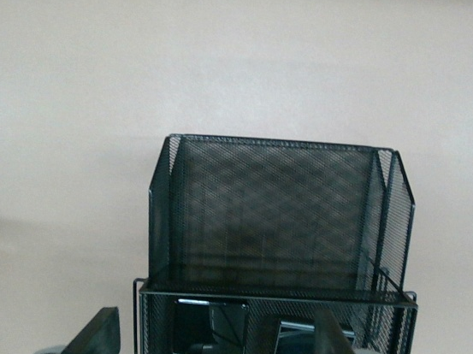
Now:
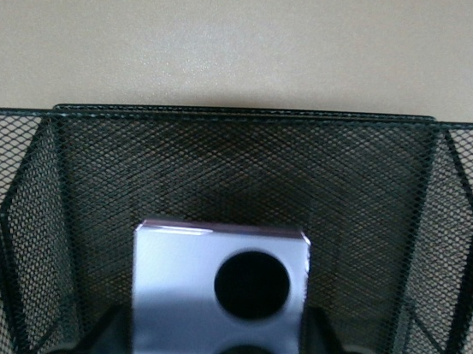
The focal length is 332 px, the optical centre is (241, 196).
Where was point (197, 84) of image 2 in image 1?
[252, 126]
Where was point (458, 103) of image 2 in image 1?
[386, 139]
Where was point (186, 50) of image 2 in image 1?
[248, 109]
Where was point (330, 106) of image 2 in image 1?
[319, 138]
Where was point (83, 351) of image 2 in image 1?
on the gripper
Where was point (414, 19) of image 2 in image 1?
[360, 98]
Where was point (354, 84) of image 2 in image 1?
[331, 128]
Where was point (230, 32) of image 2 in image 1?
[270, 102]
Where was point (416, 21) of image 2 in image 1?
[361, 99]
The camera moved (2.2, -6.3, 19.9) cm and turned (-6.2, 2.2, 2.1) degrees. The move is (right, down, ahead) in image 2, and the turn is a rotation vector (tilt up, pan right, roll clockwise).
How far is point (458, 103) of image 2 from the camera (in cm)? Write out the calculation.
Match in image 1: (386, 139)
Lens distortion: small
With the camera's turn undone = (386, 139) rotated by (6.2, -2.2, -2.1) degrees = (372, 97)
Shift in x = 372 - 458 = -86 px
Pixels from centre = 372 - 241 = 131 px
Depth = (focal length × move right - pixels from centre × move ahead) / shift = (332 × 2.2 - 131 × 19.9) / (-86) = (730.4 - 2606.9) / (-86) = -1876.5 / (-86) = 21.8 cm
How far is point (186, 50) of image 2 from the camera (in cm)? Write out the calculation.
Match in image 1: (248, 109)
Lens distortion: small
With the camera's turn undone = (248, 109) rotated by (6.2, -2.2, -2.1) degrees = (231, 69)
Shift in x = 231 - 186 = 45 px
Pixels from centre = 231 - 241 = -10 px
Depth = (focal length × move right - pixels from centre × move ahead) / shift = (332 × 2.2 - (-10) × 19.9) / 45 = (730.4 - (-199)) / 45 = 929.4 / 45 = 20.7 cm
